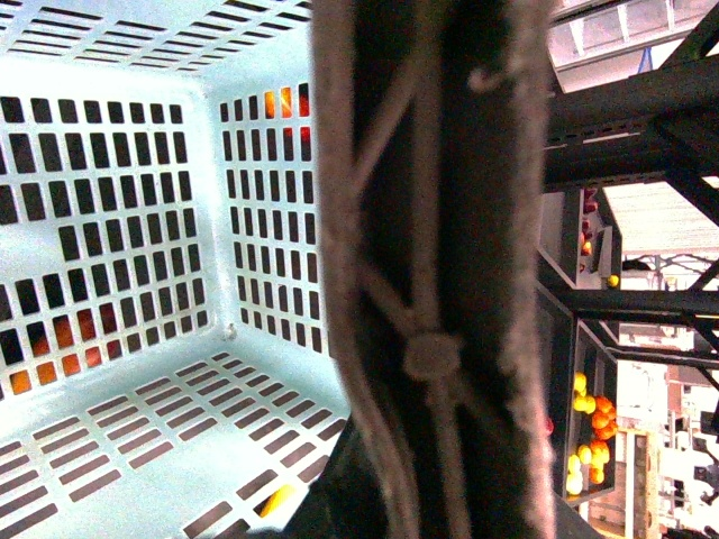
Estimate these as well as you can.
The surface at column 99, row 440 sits 26.1cm from the camera.
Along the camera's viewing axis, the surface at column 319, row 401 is 29.9cm out.
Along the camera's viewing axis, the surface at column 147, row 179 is 29.3cm out.
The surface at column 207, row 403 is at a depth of 29.5cm.
